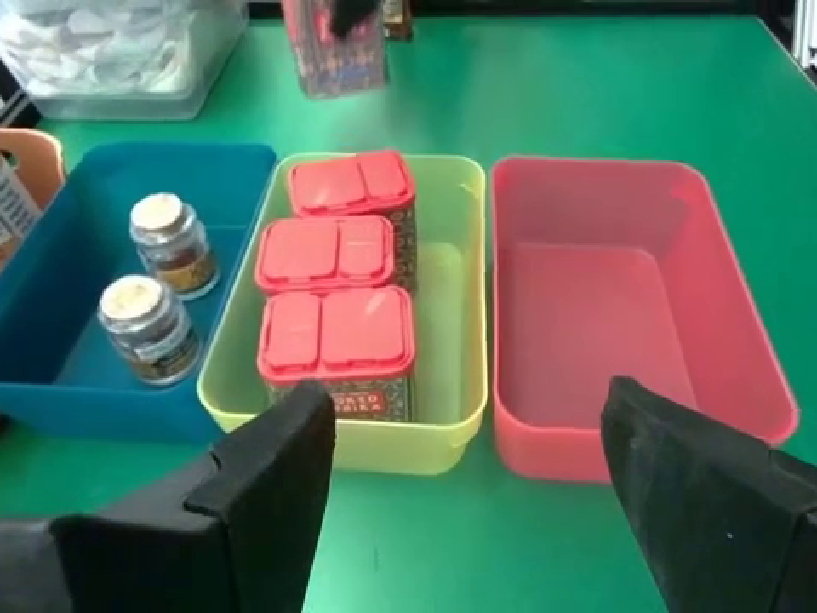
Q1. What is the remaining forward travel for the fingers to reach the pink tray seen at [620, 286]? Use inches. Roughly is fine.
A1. 10 in ahead.

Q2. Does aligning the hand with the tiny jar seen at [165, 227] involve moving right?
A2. no

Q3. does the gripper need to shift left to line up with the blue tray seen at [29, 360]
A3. yes

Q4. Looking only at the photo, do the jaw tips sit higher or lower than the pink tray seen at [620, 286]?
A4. The jaw tips are lower in the photo.

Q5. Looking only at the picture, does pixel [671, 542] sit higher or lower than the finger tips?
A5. In the picture, pixel [671, 542] appears lower than the finger tips.

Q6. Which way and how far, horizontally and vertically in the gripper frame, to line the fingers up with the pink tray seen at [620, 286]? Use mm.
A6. It's 124 mm right and 51 mm down.

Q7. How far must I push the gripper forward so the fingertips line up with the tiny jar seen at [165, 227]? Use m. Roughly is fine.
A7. Still 0.22 m.

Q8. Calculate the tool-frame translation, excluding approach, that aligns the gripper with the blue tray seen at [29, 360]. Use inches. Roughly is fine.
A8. Move the gripper 9 in left and 3 in down.

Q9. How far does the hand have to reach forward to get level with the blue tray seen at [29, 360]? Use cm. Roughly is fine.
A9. Around 17 cm forward.

